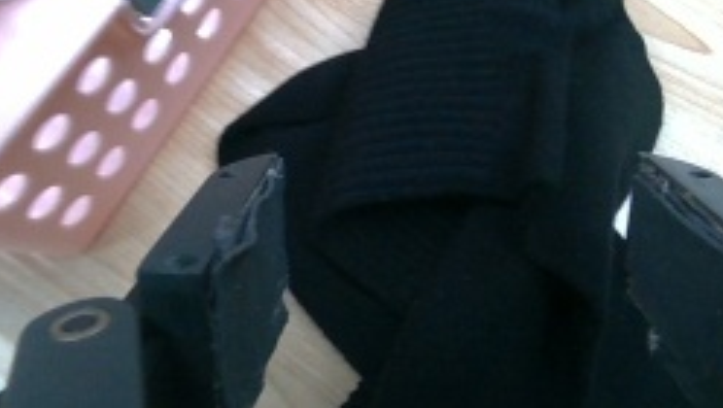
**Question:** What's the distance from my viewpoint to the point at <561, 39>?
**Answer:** Maybe 14.9 cm.

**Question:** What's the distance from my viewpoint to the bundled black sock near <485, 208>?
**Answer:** Maybe 14.4 cm.

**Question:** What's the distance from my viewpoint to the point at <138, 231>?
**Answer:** Maybe 18.8 cm.

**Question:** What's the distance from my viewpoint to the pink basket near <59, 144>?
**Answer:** Maybe 14.2 cm.

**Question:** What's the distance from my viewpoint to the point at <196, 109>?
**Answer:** Maybe 19.2 cm.

